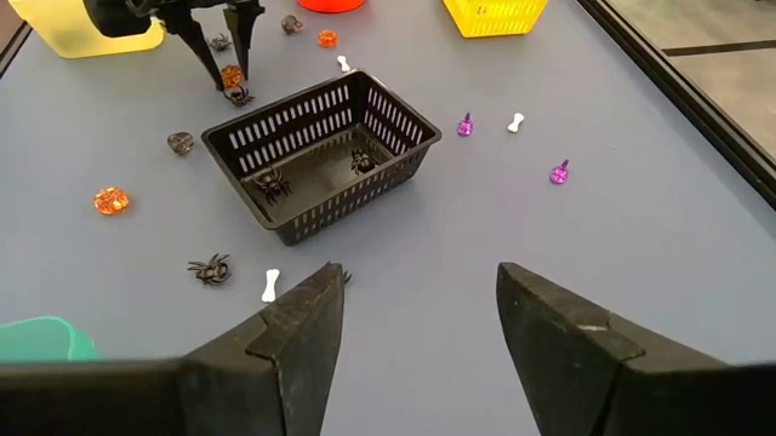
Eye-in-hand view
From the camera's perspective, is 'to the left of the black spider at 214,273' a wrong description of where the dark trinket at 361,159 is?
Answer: yes
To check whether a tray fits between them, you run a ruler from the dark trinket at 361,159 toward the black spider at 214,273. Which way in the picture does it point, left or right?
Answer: left
